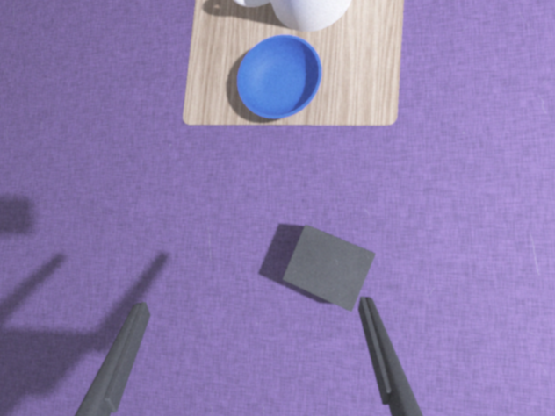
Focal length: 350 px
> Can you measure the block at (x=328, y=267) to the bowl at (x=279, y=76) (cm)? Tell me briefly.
Approximately 21.3 cm.
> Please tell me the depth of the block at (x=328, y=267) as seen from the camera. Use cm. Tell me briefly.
Approximately 31.6 cm.
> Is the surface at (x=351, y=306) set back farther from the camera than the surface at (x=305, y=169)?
no
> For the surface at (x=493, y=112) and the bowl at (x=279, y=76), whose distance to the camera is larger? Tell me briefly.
The more distant is the bowl at (x=279, y=76).
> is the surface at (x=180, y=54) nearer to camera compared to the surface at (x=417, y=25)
no
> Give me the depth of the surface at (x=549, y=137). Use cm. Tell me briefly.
32.0 cm.
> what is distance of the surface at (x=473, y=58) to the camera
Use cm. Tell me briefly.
Maybe 34.3 cm.
